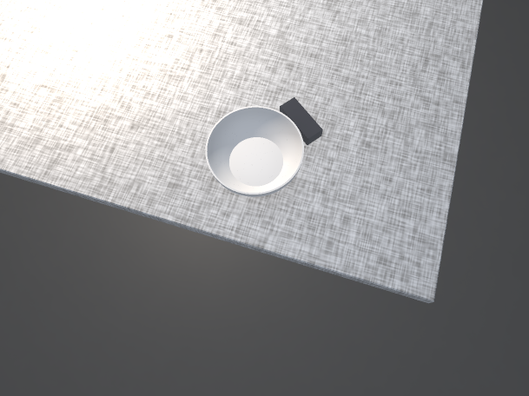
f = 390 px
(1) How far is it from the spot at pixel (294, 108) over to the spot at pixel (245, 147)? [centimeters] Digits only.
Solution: 12
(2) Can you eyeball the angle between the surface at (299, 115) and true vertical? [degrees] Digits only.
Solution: 90
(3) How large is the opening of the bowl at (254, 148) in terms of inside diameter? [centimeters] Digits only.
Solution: 17
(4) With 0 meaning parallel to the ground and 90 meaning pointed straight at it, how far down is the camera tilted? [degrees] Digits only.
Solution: 70
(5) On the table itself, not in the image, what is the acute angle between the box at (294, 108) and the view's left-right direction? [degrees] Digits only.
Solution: 55
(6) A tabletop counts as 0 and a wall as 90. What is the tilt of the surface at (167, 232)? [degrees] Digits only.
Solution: 0
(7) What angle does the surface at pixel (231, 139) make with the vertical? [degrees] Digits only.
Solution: 50
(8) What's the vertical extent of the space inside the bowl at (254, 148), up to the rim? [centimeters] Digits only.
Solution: 5
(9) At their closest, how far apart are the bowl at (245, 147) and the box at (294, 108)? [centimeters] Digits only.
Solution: 2
